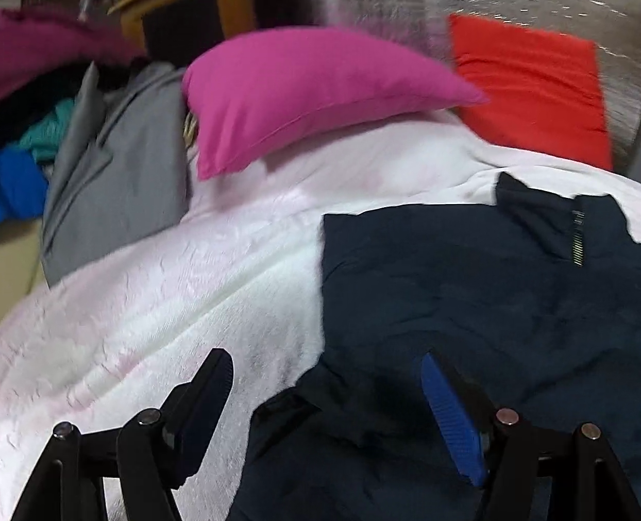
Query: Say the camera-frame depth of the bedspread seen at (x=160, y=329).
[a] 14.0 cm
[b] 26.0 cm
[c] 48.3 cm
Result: [b] 26.0 cm
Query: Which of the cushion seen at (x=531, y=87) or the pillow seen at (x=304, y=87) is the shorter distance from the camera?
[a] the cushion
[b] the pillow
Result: [b] the pillow
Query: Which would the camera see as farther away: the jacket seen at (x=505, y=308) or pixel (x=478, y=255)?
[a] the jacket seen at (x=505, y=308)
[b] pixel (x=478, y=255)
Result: [b] pixel (x=478, y=255)
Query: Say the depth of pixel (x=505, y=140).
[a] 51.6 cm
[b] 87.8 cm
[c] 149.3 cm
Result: [a] 51.6 cm
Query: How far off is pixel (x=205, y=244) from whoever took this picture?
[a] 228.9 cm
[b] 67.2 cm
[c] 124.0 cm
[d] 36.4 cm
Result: [d] 36.4 cm
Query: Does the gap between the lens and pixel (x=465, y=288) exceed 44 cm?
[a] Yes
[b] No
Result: [b] No
